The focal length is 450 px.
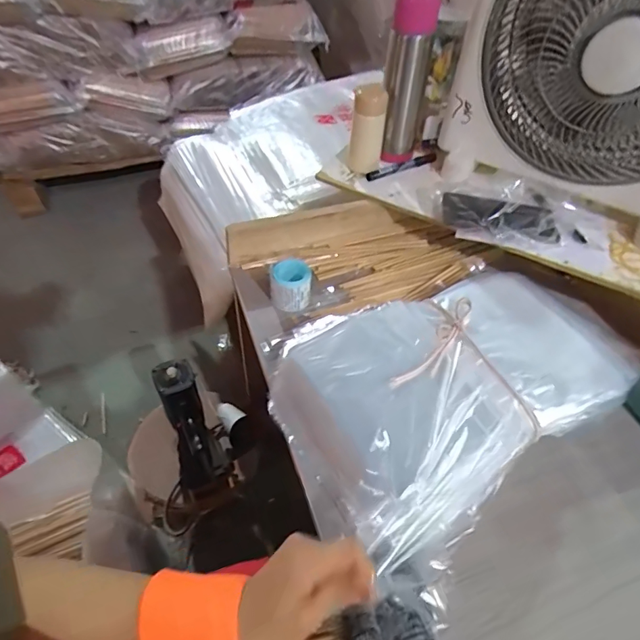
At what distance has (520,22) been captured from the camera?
0.60m

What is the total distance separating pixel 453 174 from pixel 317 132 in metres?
0.45

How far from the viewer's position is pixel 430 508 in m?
0.41

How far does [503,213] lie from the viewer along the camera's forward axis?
60.8 centimetres

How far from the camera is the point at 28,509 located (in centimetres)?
50.1

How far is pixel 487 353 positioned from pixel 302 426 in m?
0.23

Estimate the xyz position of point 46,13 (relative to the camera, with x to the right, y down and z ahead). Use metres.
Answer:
(-0.682, -0.762, 1.135)

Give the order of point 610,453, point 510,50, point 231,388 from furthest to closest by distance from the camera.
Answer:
point 231,388 > point 510,50 > point 610,453

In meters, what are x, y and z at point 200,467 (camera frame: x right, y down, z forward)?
(-0.213, 0.262, 0.808)

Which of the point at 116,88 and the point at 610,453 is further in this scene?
the point at 116,88

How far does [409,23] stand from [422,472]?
0.58 metres

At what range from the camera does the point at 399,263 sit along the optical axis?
696 mm

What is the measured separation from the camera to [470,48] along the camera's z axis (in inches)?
25.12

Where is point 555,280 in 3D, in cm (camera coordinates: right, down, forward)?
(37.2, -6.2, 71.8)

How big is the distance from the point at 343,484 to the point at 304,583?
14.9cm

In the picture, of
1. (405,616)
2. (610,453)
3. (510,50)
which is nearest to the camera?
(405,616)

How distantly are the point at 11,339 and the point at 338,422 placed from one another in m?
1.05

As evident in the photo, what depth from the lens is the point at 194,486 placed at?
31.59 inches

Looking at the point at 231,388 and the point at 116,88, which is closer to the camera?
the point at 231,388

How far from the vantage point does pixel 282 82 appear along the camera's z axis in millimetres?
1437

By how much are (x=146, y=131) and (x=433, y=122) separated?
3.402 ft

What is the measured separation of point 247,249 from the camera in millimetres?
676
